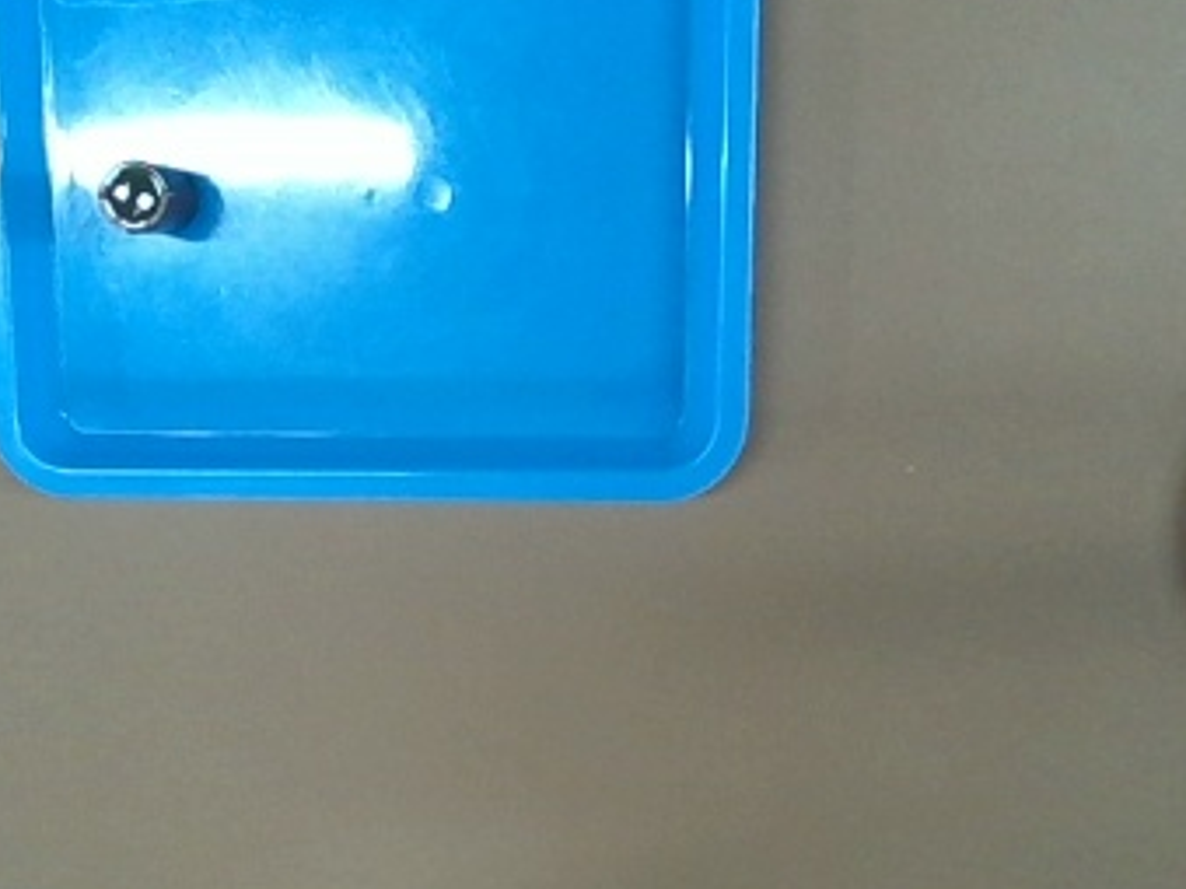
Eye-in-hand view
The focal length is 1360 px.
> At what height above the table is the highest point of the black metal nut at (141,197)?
Its top is 0.049 m up.
